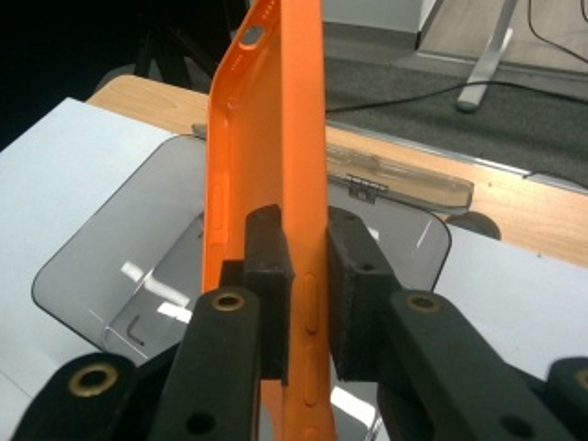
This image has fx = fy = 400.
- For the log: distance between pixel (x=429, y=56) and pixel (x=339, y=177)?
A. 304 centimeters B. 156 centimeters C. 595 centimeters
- B. 156 centimeters
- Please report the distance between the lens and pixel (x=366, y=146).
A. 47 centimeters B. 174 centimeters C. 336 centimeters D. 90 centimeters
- A. 47 centimeters
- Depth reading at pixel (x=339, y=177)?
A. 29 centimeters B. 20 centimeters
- A. 29 centimeters
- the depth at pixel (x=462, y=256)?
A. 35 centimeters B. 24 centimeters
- A. 35 centimeters
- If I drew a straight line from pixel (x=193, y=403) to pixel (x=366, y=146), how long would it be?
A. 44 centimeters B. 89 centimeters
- A. 44 centimeters
